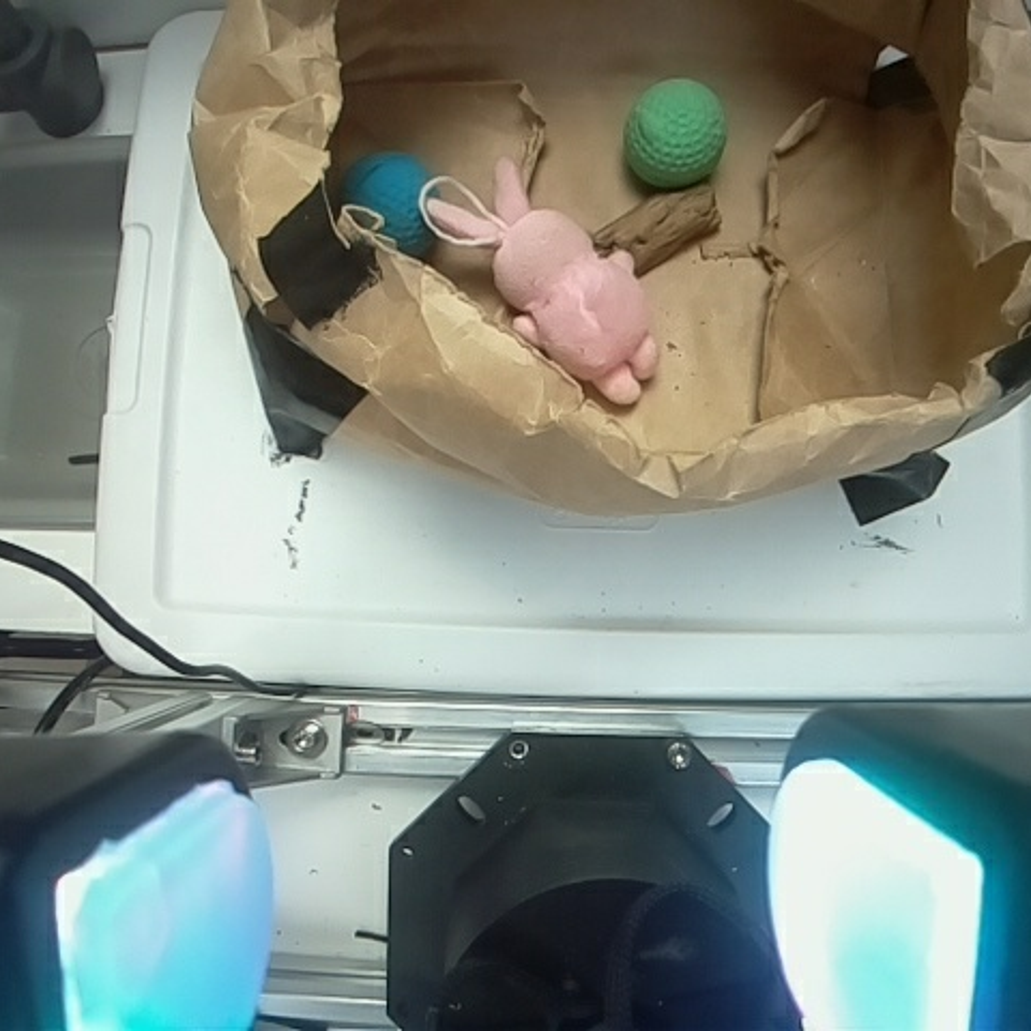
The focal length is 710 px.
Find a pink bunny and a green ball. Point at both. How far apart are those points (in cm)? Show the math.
Pink bunny: at (583, 301), depth ≈ 25.4 cm
Green ball: at (673, 129), depth ≈ 26.1 cm
Gap in the image plane ≈ 7.8 cm
Depth gap = 26.1 − 25.4 = 0.7 cm
Total distance = √(gap in the image plane² + depth gap²) = √(7.8² + 0.7²) = 7.8 cm
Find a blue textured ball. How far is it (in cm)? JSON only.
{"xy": [387, 181], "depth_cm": 26.1}
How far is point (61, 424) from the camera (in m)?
0.343
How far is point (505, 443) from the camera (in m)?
0.174
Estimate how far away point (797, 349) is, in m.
0.280
